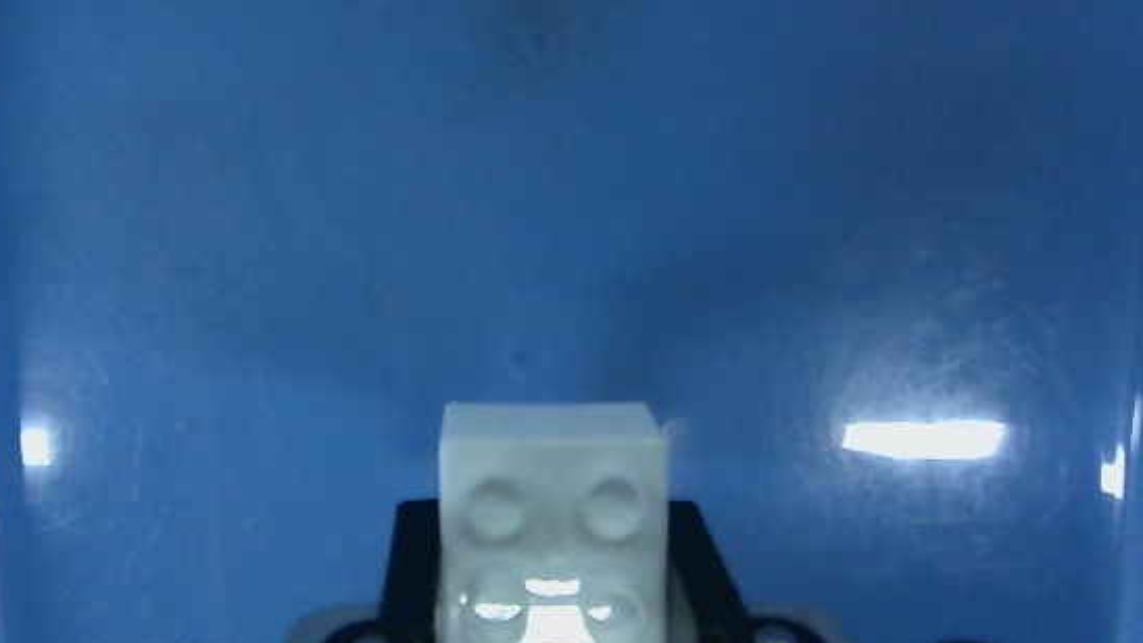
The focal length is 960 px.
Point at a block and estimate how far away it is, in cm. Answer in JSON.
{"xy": [551, 491], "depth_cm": 13.5}
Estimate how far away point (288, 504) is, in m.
0.181
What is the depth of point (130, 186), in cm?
17.5
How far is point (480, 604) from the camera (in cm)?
13.6
